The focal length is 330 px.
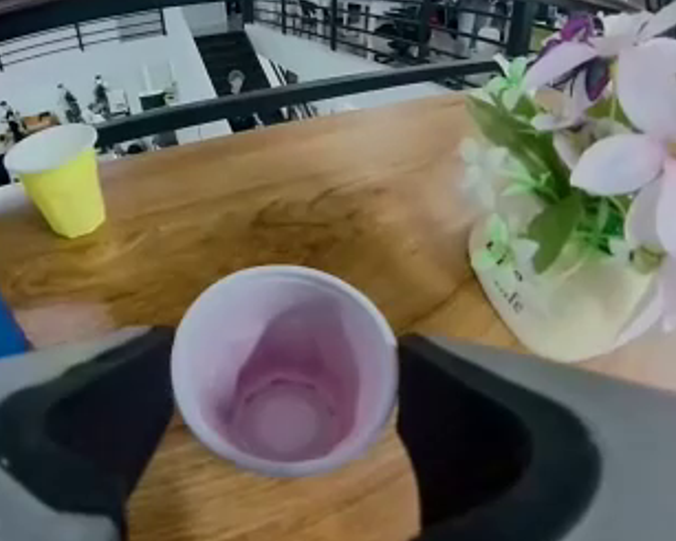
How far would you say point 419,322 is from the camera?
22.1 cm

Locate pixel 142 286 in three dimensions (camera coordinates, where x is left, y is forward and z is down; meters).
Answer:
(0.135, 0.213, 0.018)

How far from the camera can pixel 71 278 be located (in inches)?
8.11

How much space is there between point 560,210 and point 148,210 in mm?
293

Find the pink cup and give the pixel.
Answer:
[285, 370]

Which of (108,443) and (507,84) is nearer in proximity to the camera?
(108,443)

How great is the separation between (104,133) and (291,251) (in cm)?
36.0

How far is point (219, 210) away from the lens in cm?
27.3

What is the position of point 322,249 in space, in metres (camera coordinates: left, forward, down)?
(0.011, 0.255, -0.015)

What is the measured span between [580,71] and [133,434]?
19.9cm

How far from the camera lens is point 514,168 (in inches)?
5.14

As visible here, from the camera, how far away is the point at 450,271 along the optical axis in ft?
0.821

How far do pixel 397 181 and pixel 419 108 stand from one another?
210 millimetres

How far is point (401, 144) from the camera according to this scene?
0.377 meters

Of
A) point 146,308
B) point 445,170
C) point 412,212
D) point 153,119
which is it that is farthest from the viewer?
point 153,119

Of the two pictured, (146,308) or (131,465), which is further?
(146,308)

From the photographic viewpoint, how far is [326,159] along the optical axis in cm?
34.1

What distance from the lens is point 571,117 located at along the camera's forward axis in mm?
121
